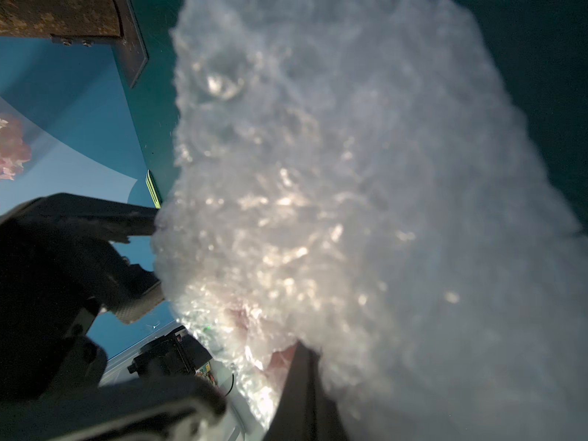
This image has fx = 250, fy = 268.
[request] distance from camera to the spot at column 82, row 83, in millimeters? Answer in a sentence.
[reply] Measured from the camera, the spot at column 82, row 83 is 464 mm away.
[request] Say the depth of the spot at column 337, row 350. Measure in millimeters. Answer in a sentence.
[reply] Relative to the camera, the spot at column 337, row 350 sits at a depth of 74 mm.
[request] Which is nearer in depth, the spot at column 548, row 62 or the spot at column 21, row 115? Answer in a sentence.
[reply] Of the two, the spot at column 548, row 62 and the spot at column 21, row 115, the one nearest the camera is the spot at column 548, row 62.
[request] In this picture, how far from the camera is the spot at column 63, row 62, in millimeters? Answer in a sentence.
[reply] Looking through the camera, the spot at column 63, row 62 is about 442 mm away.
